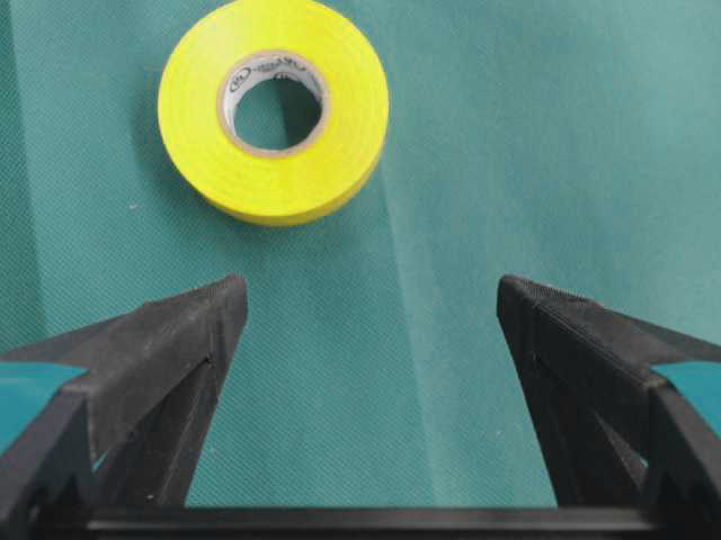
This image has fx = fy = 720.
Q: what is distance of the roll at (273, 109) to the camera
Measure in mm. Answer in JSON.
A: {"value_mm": 250}
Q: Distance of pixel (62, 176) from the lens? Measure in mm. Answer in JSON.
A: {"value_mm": 246}
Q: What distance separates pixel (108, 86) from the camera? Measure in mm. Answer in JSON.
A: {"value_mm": 251}
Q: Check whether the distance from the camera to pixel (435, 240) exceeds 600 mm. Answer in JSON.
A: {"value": false}
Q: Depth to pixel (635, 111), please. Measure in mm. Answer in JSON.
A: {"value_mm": 250}
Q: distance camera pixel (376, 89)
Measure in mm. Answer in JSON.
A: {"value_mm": 231}
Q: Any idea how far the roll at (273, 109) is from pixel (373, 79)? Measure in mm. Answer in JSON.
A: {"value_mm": 40}
